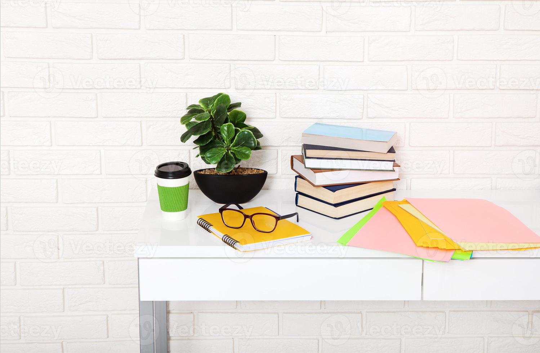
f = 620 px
How far is the blue hardcover book from me, looking through this camera (feet)? Use a full sentence.
=> The range from the camera to the blue hardcover book is 4.1ft.
depth from camera for the yellow spiral notebook
Give it in feet. Use a full sentence.
=> The yellow spiral notebook appears at a camera distance of 3.6ft.
Camera distance of the black ceramic bowl planter (feet)? Use a full sentence.
=> The range from the camera to the black ceramic bowl planter is 4.1ft.
